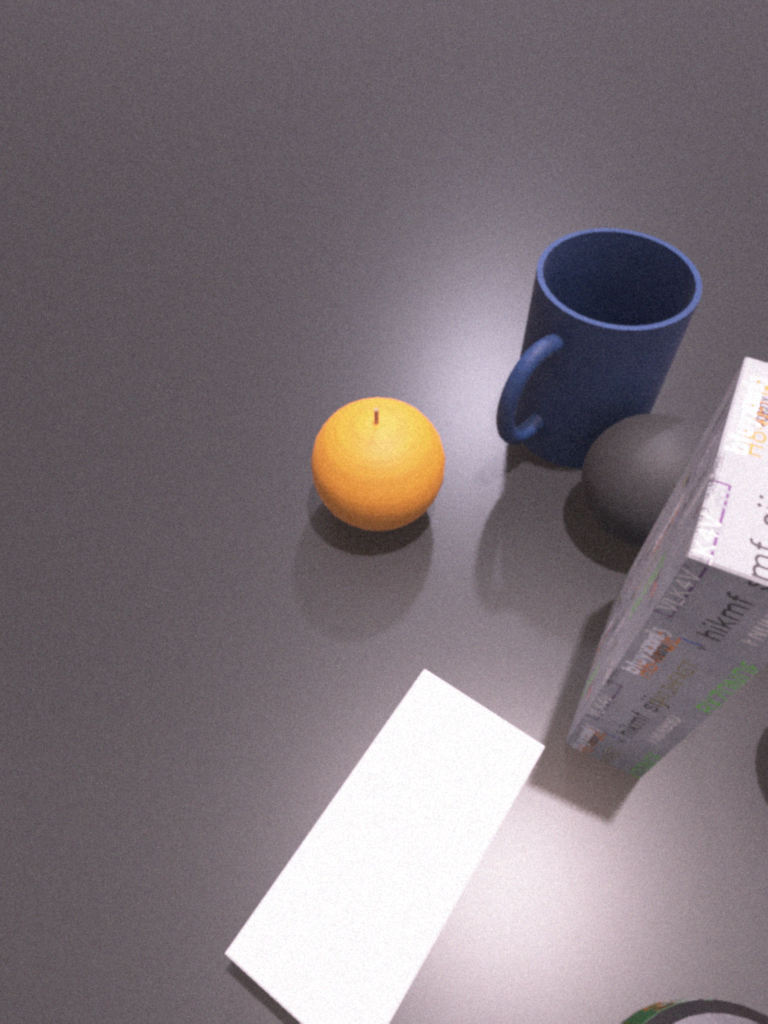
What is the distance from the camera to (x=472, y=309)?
0.51m

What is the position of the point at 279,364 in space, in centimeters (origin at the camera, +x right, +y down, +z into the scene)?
(-7.2, -10.1, 48.1)

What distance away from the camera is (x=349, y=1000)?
250 mm

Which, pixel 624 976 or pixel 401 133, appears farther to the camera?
pixel 401 133

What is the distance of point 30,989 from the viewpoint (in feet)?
0.92

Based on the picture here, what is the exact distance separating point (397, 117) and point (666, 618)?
61.8 cm

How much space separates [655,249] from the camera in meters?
0.38

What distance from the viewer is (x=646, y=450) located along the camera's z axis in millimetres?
345

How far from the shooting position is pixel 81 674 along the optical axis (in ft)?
1.17

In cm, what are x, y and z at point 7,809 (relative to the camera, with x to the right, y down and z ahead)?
(-17.1, 13.5, 31.9)

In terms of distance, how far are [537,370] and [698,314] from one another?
193 mm

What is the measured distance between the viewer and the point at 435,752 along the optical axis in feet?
0.98

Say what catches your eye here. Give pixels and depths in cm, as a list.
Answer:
- mug [592, 353]: 35.3 cm
- box [688, 597]: 20.4 cm

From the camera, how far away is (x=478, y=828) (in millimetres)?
282

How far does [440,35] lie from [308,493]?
2.080 feet

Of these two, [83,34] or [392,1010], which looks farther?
[83,34]

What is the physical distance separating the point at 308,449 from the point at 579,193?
0.35 m

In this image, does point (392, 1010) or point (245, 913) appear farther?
point (245, 913)
